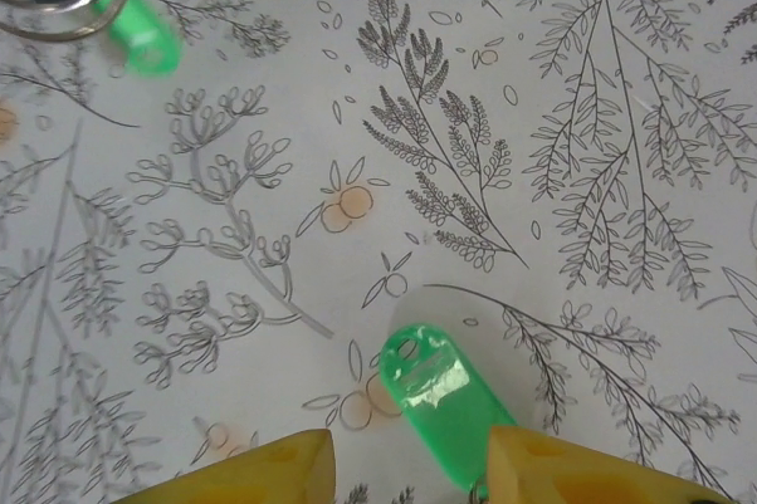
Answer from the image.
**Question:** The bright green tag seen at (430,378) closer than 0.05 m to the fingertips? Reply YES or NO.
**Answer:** YES

